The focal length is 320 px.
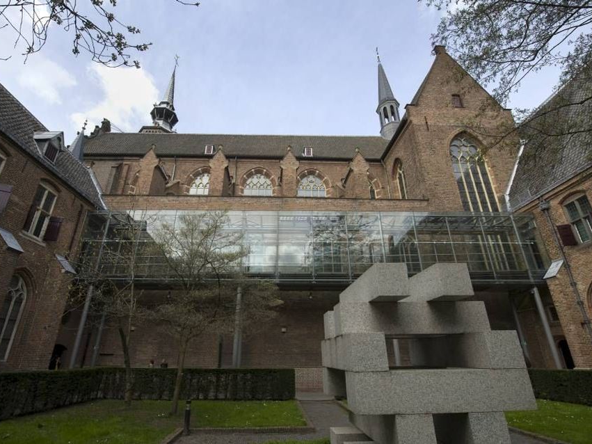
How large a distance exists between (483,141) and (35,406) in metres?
24.9

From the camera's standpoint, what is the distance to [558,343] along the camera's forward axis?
15.3 meters

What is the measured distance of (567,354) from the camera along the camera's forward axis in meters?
15.7

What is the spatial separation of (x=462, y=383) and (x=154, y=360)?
53.0ft

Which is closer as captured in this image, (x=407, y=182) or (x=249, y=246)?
(x=249, y=246)

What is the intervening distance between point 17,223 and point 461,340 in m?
14.9

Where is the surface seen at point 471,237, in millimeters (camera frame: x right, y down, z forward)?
(9780, 868, 17587)

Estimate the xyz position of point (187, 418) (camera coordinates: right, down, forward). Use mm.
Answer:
(-2458, 4465, 7278)

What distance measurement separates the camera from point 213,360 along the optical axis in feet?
53.4

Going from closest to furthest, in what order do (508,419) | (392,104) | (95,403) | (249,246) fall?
(508,419), (95,403), (249,246), (392,104)

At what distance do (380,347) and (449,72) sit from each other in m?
25.9

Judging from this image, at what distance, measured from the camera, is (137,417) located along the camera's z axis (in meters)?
8.65

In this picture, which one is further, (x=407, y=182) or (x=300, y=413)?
(x=407, y=182)

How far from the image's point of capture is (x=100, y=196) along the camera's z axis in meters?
18.7

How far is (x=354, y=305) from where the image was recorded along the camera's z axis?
14.9 feet

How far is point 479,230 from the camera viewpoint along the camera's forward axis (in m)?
17.5

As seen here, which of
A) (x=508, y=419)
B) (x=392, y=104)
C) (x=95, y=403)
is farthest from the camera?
(x=392, y=104)

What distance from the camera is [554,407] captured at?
9.78 m

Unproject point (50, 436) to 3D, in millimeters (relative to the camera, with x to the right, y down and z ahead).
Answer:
(-5047, 4416, 6633)

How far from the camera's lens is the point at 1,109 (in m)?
12.6

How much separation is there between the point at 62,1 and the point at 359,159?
20.0 metres

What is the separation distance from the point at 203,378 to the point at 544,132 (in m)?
12.8

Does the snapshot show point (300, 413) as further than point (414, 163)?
No
